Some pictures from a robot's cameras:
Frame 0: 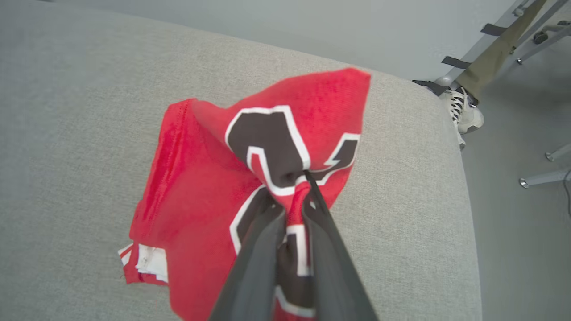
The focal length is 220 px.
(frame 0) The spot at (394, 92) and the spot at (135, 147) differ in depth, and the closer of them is the spot at (135, 147).
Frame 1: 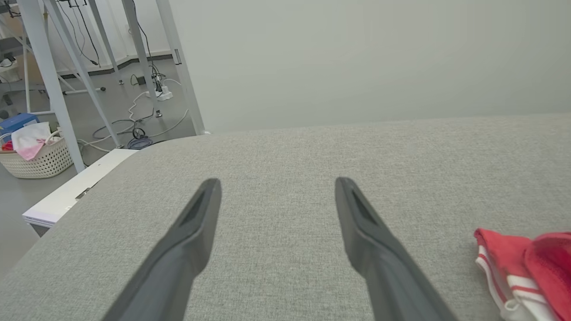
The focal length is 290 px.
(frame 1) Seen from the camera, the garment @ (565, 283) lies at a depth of 0.167 m.
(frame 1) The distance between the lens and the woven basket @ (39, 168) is 1.115 m.
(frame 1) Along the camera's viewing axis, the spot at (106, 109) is 1.850 m out.
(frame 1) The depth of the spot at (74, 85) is 2.380 m.
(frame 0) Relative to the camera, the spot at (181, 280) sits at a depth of 0.119 m.
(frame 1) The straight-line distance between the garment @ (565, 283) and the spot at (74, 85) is 3.085 m.
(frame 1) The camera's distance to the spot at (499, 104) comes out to 0.649 m.
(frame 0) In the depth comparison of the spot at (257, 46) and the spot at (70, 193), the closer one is the spot at (70, 193).
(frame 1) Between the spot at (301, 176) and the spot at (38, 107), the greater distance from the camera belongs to the spot at (38, 107).
